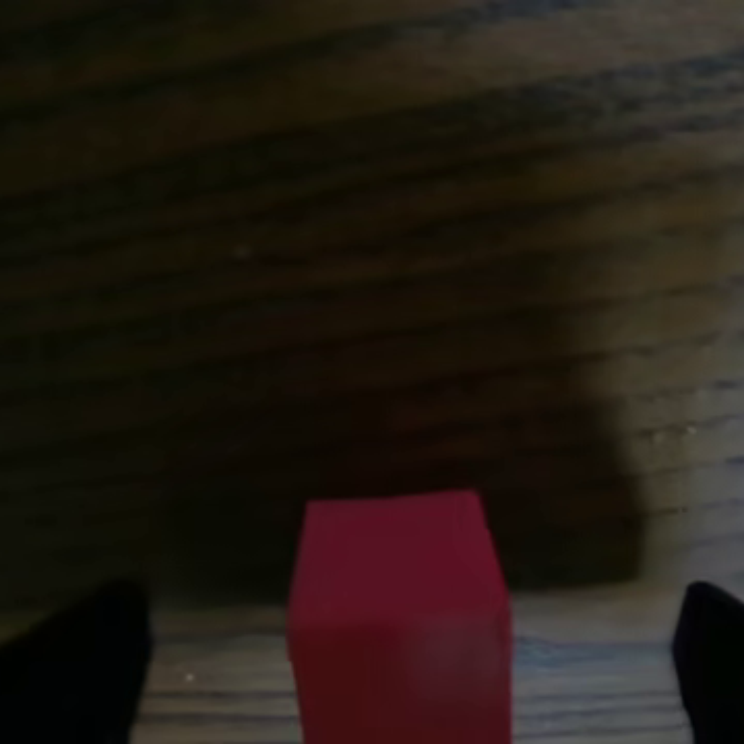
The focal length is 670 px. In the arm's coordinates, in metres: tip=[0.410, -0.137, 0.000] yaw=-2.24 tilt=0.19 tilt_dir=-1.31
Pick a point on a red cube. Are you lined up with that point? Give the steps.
Red cube: at (399, 616)
Going straight down, the gripper lands at: (404, 621)
Gap right in the picture ≈ -0.001 m
Gap up in the picture ≈ 0.014 m
Picture right, in the arm's axes = (cos(yaw), sin(yaw)) = (cos(-2.24), sin(-2.24)) = (-0.620, -0.784)
Picture up, in the arm's axes = (-sin(yaw), cos(yaw)) = (0.784, -0.620)
Move = gap right · picture right + gap up · picture up = -0.001 · (-0.620, -0.784) + 0.014 · (0.784, -0.620) = (0.012, -0.008) m
New position = tip + move = (0.410, -0.137) + (0.012, -0.008) = (0.422, -0.145) m
Length of the move = √(0.012² + (-0.008)²) = 0.014 m
Lined up (within 0.02 m)? 0.014 < 0.02, so yes
